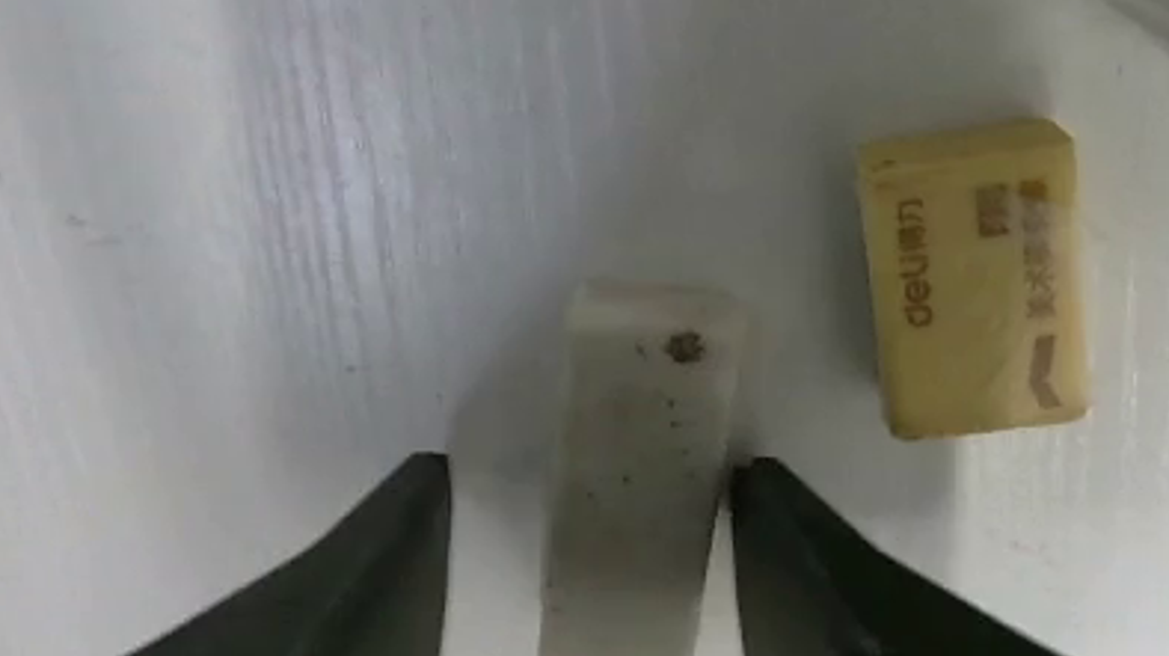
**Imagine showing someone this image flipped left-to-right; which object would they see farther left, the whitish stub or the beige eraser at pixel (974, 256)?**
The beige eraser

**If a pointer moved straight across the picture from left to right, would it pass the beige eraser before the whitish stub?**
No

